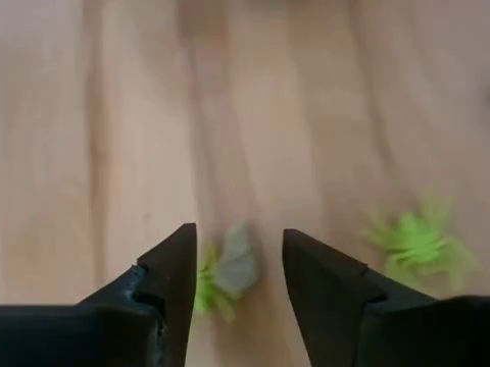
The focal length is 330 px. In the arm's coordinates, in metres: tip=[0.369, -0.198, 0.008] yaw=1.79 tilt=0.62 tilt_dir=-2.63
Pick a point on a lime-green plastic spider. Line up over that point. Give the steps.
Lime-green plastic spider: pixel (206, 291)
Where the gripper would land: (238, 245)
Error right in the picture ≈ -0.012 m
Error up in the picture ≈ -0.016 m
Picture right, in the arm's axes = (cos(yaw), sin(yaw)) = (cos(1.79), sin(1.79)) = (-0.217, 0.976)
Picture up, in the arm's axes = (-sin(yaw), cos(yaw)) = (-0.976, -0.217)
Move = error right · picture right + error up · picture up = -0.012 · (-0.217, 0.976) + (-0.016) · (-0.976, -0.217) = (0.018, -0.008) m
New position = tip + move = (0.369, -0.198) + (0.018, -0.008) = (0.387, -0.206) m
Length of the move = √(0.018² + (-0.008)²) = 0.01970 m
Lined up already (within 0.02 m)? 0.01970 < 0.02, so yes
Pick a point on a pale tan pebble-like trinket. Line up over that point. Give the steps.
Pale tan pebble-like trinket: pixel (237, 267)
Where the gripper would land: (238, 245)
Error right in the picture ≈ -0.001 m
Error up in the picture ≈ -0.008 m
Picture right, in the arm's axes = (cos(yaw), sin(yaw)) = (cos(1.79), sin(1.79)) = (-0.217, 0.976)
Picture up, in the arm's axes = (-sin(yaw), cos(yaw)) = (-0.976, -0.217)
Move = error right · picture right + error up · picture up = -0.001 · (-0.217, 0.976) + (-0.008) · (-0.976, -0.217) = (0.008, 0.001) m
New position = tip + move = (0.369, -0.198) + (0.008, 0.001) = (0.377, -0.197) m
Length of the move = √(0.008² + 0.001²) = 0.008 m
Lined up already (within 0.02 m)? 0.008 < 0.02, so yes
